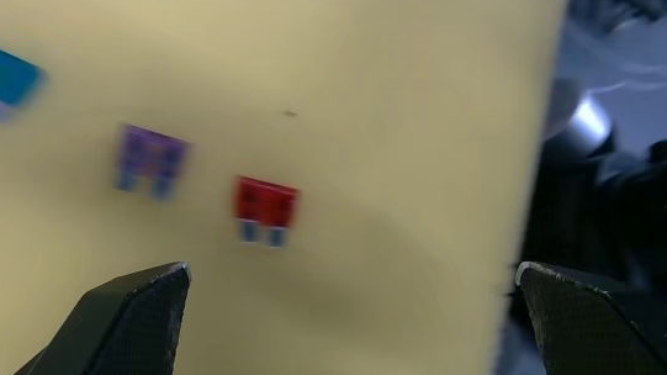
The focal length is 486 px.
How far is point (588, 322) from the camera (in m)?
0.078
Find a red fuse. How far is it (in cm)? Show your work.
Position in the image: (263, 206)
Opposite edges: (255, 241), (269, 182)
Span in pixels = √((269 − 255)² + (241 − 182)²) = 61 px
True span ≈ 1.9 cm
Distance from the camera = focal length × true span / span in pixels = 486 × 1.9 / 61 = 15.1 cm
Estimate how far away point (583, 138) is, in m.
0.360
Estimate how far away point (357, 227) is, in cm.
15.4
